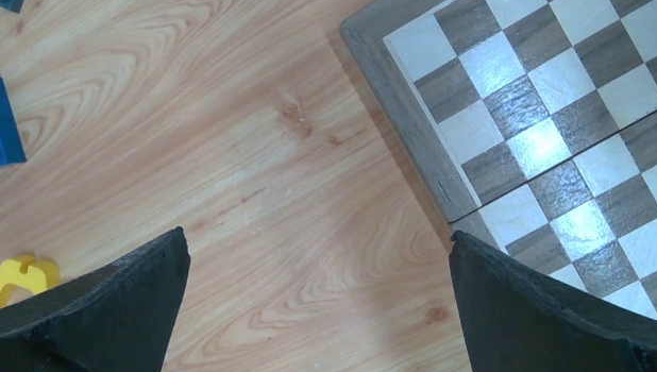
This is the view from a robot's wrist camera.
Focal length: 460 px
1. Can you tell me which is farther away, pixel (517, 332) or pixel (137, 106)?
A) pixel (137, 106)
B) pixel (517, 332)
A
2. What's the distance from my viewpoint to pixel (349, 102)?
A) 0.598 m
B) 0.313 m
B
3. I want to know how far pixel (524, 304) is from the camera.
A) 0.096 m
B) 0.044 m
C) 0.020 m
A
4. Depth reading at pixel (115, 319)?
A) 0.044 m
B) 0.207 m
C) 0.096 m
C
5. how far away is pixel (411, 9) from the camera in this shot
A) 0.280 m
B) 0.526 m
A
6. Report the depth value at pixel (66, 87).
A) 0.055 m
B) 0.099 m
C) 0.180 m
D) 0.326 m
D
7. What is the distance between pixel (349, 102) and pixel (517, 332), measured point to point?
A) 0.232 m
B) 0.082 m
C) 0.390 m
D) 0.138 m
A
